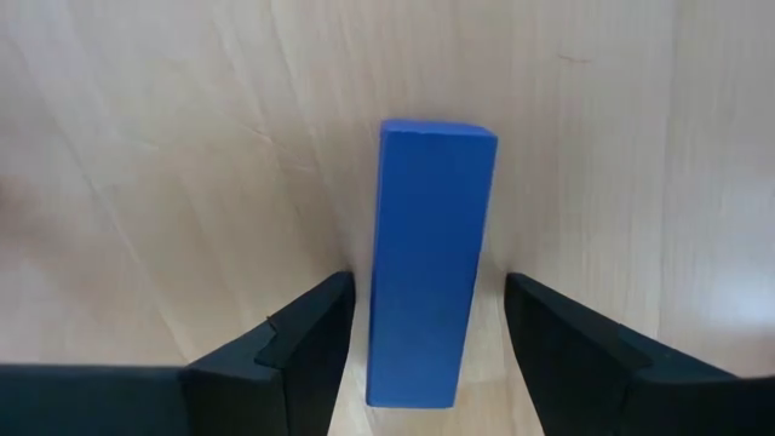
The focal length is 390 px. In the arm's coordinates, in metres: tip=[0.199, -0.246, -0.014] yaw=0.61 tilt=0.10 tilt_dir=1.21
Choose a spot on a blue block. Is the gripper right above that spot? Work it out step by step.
Blue block: pixel (437, 155)
Where the gripper would land: (427, 289)
Error right in the picture ≈ -0.001 m
Error up in the picture ≈ 0.039 m
Picture right, in the arm's axes = (cos(yaw), sin(yaw)) = (cos(0.61), sin(0.61)) = (0.820, 0.573)
Picture up, in the arm's axes = (-sin(yaw), cos(yaw)) = (-0.573, 0.820)
Move = error right × picture right + error up × picture up = -0.001 × (0.820, 0.573) + 0.039 × (-0.573, 0.820) = (-0.023, 0.031) m
Target = tip + move = (0.199, -0.246) + (-0.023, 0.031) = (0.176, -0.215) m
Distance to move = √((-0.023)² + 0.031²) = 0.039 m
Lined up (within 0.02 m)? 0.039 ≥ 0.02, so no
